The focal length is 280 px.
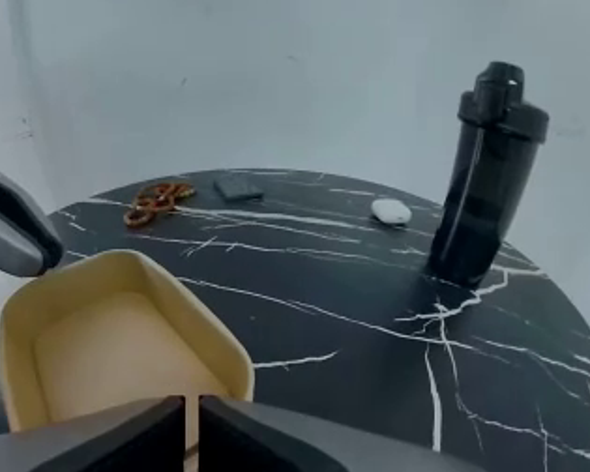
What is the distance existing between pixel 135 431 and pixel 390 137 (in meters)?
0.88

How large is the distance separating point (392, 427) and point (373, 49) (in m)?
0.78

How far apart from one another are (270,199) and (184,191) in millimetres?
151

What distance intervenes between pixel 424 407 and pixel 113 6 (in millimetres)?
710

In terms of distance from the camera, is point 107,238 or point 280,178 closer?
point 107,238

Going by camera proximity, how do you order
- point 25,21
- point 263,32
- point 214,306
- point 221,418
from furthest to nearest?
point 263,32
point 25,21
point 214,306
point 221,418

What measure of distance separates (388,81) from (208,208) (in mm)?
609

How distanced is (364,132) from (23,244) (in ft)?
2.56

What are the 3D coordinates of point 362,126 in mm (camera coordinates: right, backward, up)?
(183, -752, 281)

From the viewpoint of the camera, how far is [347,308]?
263 mm

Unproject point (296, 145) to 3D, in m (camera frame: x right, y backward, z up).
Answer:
(0.010, -0.688, 0.217)

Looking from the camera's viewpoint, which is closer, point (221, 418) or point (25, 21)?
point (221, 418)

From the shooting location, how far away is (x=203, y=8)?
1.518ft

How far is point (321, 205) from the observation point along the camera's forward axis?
471 mm

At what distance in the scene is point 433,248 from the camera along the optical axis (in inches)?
13.85

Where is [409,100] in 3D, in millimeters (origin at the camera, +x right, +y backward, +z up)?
(331, -784, 369)

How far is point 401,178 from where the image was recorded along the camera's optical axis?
898 millimetres

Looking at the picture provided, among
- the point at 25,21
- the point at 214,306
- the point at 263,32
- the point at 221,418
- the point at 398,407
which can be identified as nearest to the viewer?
the point at 221,418

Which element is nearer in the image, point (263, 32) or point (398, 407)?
point (398, 407)

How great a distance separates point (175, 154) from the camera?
0.56 meters

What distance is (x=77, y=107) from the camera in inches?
16.32

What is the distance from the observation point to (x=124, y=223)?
36.3 cm

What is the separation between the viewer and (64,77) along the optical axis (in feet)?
1.25
